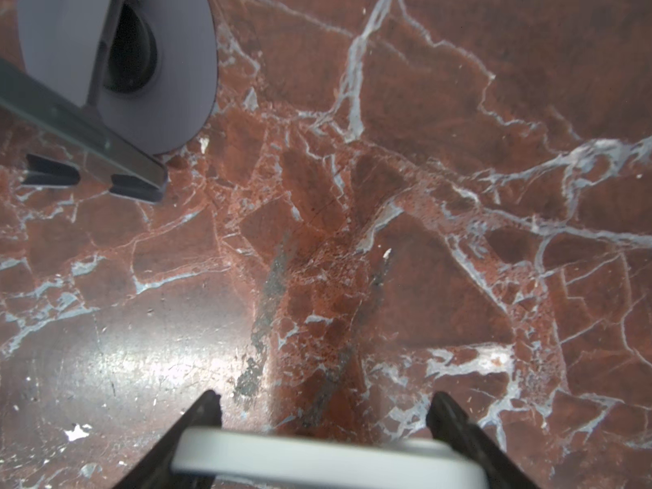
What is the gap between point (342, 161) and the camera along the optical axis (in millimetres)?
134

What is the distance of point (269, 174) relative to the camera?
0.133 m

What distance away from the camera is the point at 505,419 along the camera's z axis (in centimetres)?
16.6

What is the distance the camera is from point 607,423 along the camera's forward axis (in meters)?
0.171

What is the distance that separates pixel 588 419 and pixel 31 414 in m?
0.323

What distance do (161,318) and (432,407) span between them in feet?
0.435

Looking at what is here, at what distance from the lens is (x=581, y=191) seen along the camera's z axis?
0.144 metres

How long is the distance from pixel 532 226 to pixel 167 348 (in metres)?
0.202

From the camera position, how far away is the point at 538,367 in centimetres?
16.1

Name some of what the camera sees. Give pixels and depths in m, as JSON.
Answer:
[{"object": "white-edged phone", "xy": [322, 461], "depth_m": 0.057}]

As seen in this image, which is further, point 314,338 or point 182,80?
point 314,338

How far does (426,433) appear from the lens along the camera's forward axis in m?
0.164

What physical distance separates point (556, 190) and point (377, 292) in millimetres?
104

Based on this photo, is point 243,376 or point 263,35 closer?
point 263,35

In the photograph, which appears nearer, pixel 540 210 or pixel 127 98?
pixel 127 98

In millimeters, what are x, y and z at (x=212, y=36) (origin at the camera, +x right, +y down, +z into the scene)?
(-50, -85, 120)

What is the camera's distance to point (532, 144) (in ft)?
0.455

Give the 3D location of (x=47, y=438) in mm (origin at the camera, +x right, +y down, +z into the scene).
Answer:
(-156, 102, 150)
